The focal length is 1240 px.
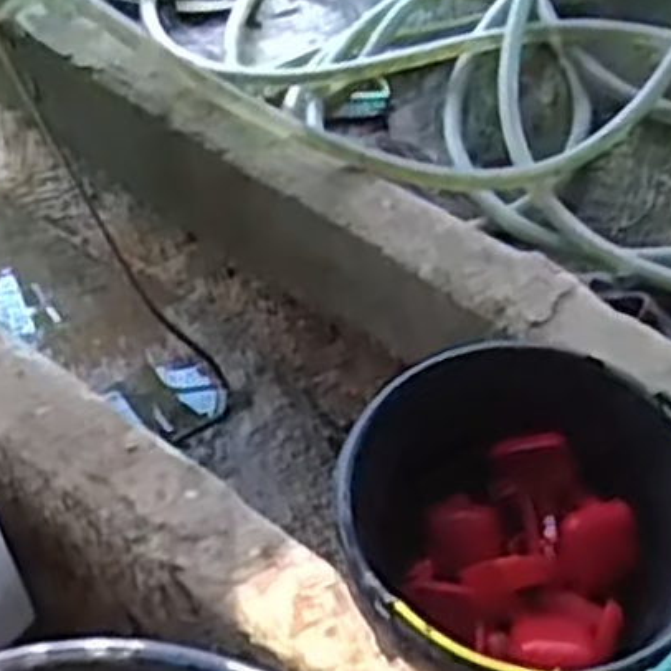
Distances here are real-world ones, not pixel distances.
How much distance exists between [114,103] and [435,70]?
40.0cm

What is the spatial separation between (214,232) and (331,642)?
0.55 meters

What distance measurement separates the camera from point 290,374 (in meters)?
1.28

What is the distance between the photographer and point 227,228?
1268 millimetres

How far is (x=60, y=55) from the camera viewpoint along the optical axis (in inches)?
48.73

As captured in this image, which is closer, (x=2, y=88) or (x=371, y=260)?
(x=371, y=260)

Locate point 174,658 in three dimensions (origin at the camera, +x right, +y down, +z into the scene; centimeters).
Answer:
(-10.9, 22.0, 85.3)

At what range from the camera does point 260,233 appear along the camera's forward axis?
48.47 inches

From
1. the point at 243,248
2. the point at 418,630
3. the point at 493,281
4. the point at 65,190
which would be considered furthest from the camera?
the point at 65,190

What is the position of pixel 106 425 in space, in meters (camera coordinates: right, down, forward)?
(-0.175, 0.069, 0.961)

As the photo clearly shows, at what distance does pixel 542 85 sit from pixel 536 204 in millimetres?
207

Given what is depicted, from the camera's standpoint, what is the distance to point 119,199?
1.35 metres

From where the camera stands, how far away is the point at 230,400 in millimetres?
1266

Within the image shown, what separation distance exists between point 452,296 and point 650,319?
0.549ft

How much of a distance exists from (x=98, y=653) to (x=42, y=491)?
6.51 inches

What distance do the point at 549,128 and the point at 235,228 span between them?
1.249 feet

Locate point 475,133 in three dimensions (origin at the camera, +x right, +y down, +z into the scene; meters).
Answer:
(0.158, -0.229, 1.389)

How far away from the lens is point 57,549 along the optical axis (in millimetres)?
1062

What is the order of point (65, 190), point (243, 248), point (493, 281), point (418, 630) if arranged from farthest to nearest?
point (65, 190), point (243, 248), point (493, 281), point (418, 630)

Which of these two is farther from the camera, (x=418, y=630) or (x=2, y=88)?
(x=2, y=88)

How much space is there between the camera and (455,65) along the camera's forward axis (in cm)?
137.6

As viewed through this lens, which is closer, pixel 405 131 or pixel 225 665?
pixel 225 665

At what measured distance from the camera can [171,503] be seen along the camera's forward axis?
36.25 inches
